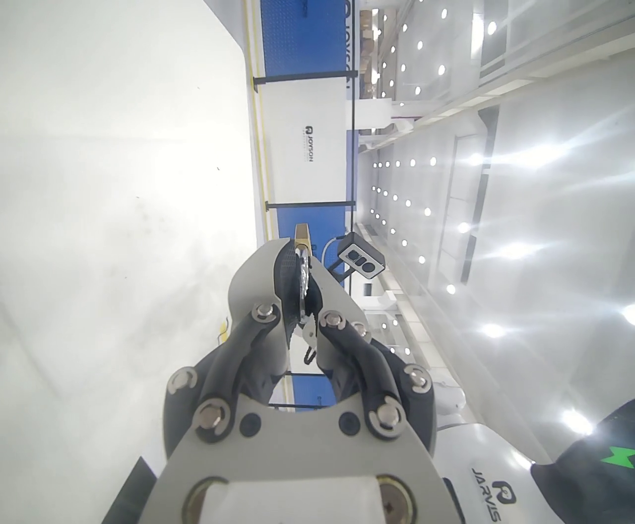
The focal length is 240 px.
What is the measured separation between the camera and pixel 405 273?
6359mm

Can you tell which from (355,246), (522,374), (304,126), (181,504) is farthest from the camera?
(522,374)

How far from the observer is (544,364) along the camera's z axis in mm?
3299

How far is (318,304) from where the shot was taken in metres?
0.10

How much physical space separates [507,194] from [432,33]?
3.48m

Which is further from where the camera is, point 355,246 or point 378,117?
point 378,117

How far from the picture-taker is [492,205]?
386.4cm

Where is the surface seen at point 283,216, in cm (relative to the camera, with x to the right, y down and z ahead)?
(-32.5, -61.7, 318.9)

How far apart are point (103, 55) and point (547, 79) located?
15.811ft

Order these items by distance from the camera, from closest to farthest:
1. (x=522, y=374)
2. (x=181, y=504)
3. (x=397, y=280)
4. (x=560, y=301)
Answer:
(x=181, y=504) → (x=560, y=301) → (x=522, y=374) → (x=397, y=280)

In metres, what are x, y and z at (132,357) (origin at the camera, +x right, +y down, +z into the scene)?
(-0.199, 0.108, 0.260)

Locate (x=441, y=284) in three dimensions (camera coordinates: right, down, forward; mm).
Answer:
(2959, 498, 5201)

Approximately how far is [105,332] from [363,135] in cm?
702.0

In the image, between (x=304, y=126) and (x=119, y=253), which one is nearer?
(x=119, y=253)

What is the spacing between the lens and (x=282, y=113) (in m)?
2.67

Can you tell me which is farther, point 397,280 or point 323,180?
point 397,280

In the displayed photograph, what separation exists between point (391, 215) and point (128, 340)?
23.570 ft

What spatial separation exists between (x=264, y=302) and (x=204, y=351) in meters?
0.41

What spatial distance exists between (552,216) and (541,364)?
86.56 inches

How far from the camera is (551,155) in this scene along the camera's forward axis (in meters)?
2.92

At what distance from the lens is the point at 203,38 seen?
374 millimetres

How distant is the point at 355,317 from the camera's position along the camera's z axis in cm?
9.5

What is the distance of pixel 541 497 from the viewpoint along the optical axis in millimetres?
296
